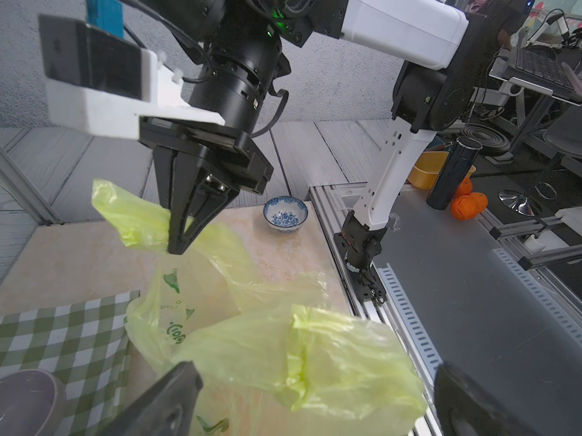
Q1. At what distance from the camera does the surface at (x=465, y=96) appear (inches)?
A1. 12.4 in

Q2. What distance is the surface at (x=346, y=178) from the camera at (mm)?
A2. 829 mm

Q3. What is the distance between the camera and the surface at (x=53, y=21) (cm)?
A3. 12.1 cm

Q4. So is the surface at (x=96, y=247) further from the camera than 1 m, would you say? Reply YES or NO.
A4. NO

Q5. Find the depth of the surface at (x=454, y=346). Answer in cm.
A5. 46.4 cm

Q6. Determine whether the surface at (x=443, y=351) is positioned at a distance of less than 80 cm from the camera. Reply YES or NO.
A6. YES

